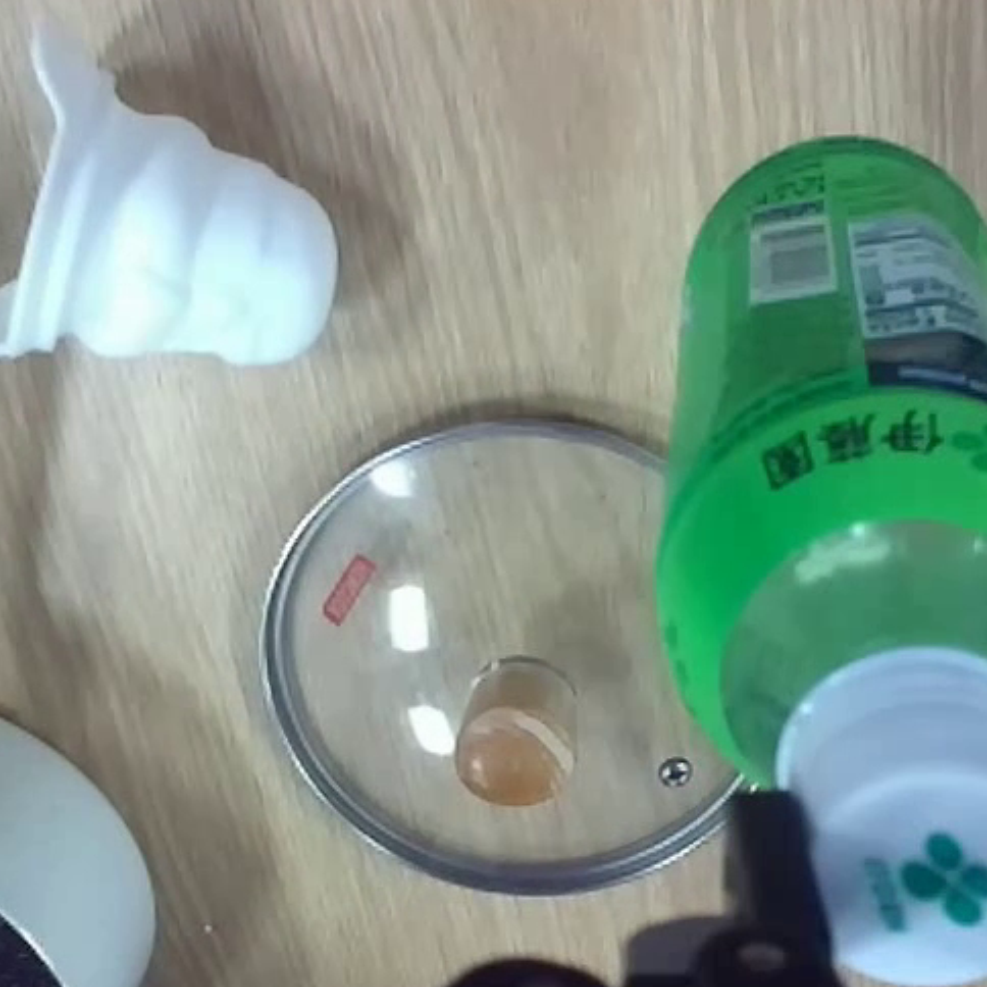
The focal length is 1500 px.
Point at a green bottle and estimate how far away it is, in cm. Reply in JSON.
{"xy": [884, 359], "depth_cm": 19.1}
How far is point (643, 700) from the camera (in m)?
0.49
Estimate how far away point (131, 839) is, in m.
0.52
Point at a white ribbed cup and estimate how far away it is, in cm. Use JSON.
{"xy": [200, 239], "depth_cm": 37.2}
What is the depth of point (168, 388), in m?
0.45
